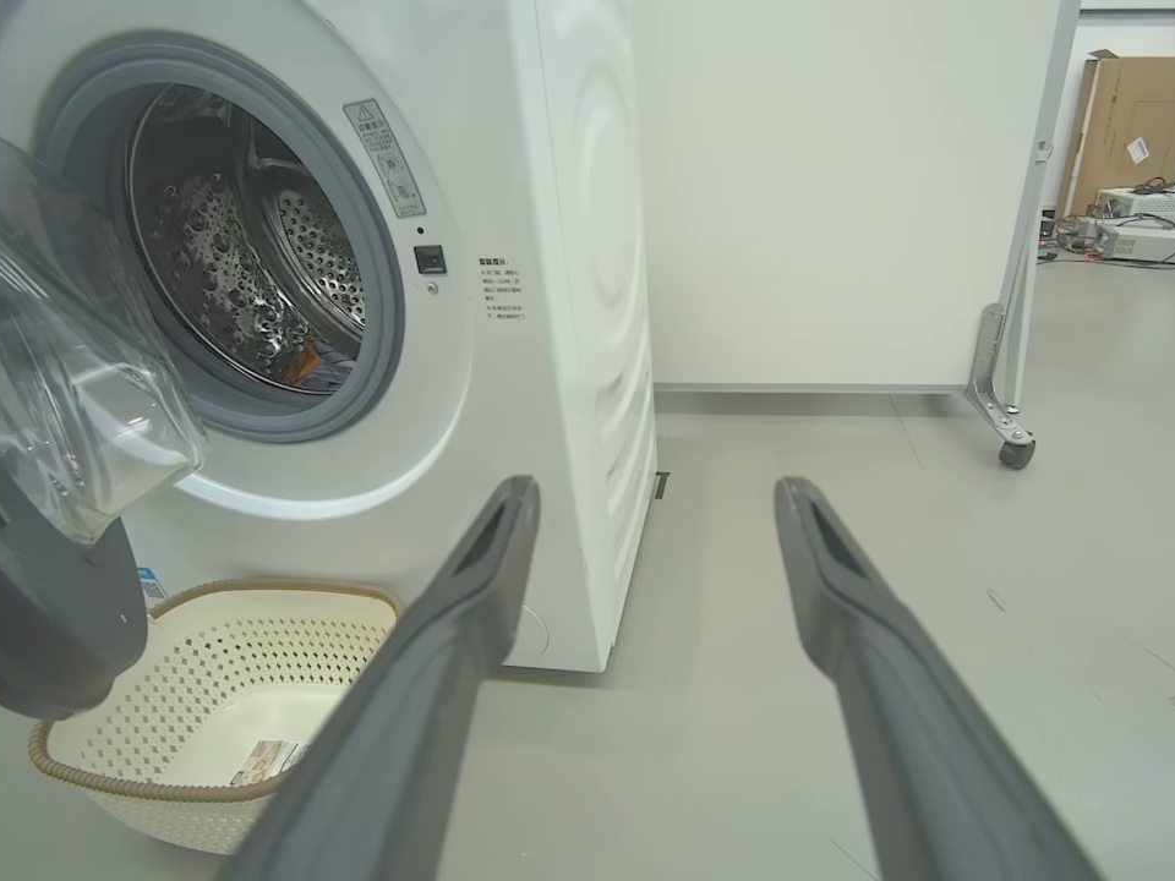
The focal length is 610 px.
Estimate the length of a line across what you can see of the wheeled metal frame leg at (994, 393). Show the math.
Real span ≈ 23.2 cm
Opposite edges: (980, 329), (1010, 467)
Span in the image = sqrt((1010 - 980)^2 + (467 - 329)^2) = 141 px
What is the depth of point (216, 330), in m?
0.597
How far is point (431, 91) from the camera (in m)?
0.359
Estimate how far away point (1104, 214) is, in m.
2.287
